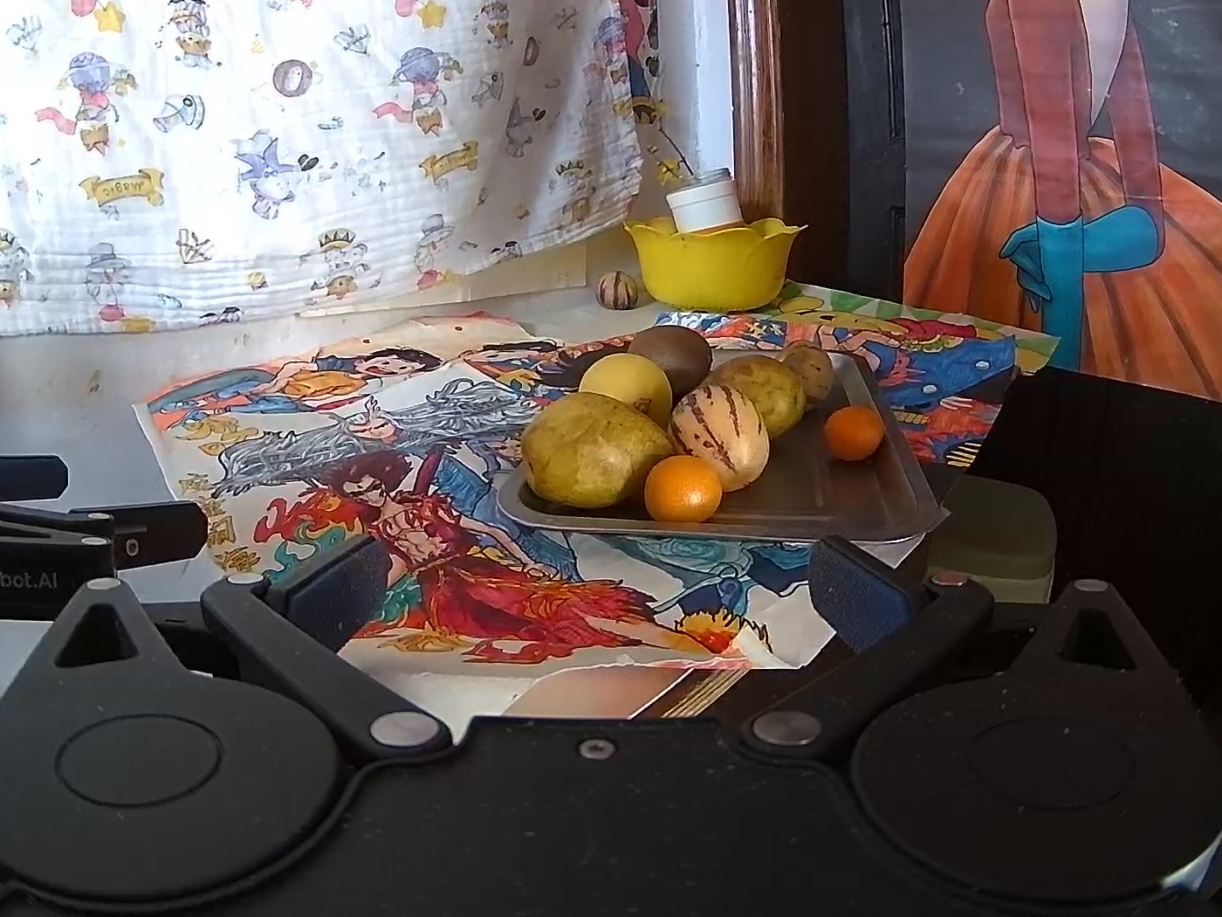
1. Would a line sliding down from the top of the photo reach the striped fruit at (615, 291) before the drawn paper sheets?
yes
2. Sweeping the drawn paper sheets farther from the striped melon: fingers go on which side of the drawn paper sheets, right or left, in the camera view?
right
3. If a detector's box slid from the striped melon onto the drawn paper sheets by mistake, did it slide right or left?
left
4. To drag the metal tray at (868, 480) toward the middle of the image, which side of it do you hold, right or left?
left
